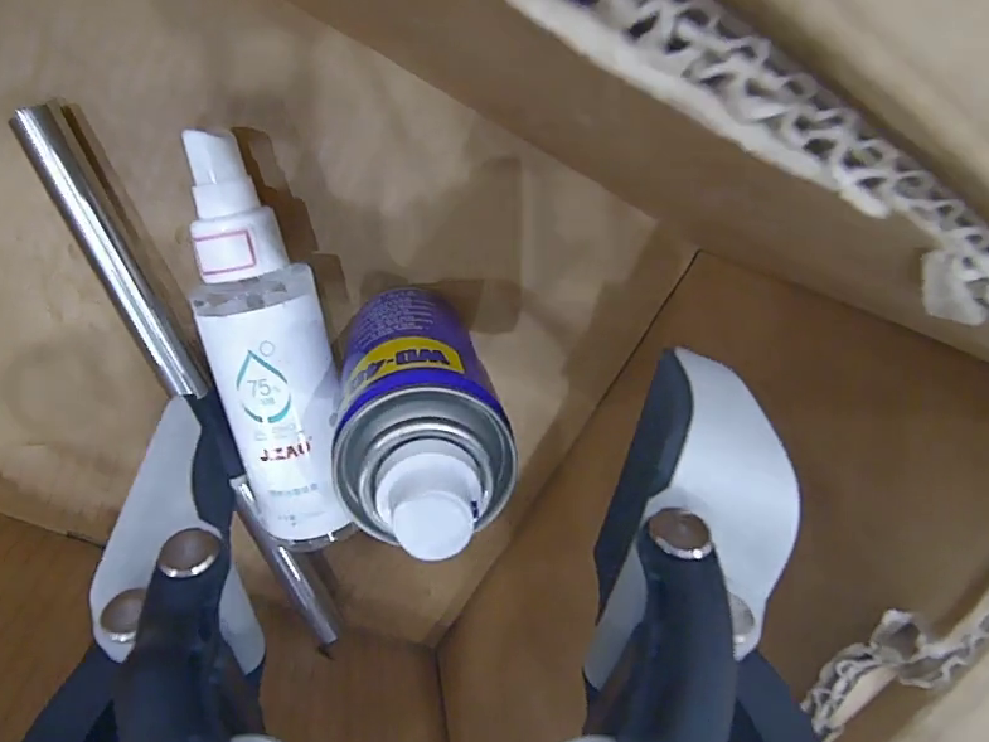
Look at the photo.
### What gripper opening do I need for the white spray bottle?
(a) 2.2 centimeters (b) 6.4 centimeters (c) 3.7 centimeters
c

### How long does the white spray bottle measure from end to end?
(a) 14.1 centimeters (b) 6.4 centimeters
a

